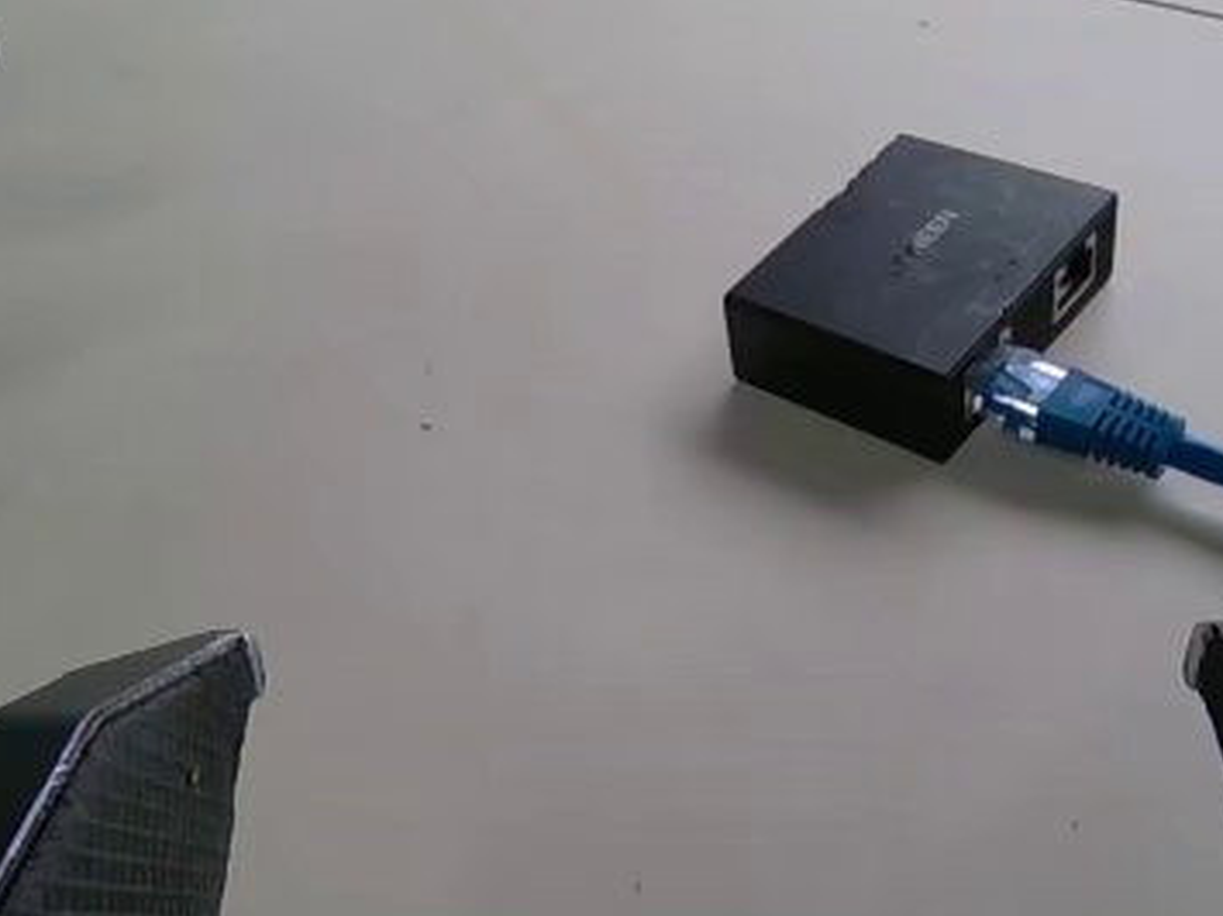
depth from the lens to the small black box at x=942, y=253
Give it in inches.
About 9.2 in from the camera.
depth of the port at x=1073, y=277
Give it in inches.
About 9.2 in from the camera.
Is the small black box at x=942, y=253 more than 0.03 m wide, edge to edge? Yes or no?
yes
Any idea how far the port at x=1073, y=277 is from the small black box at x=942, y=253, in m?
approx 0.023 m
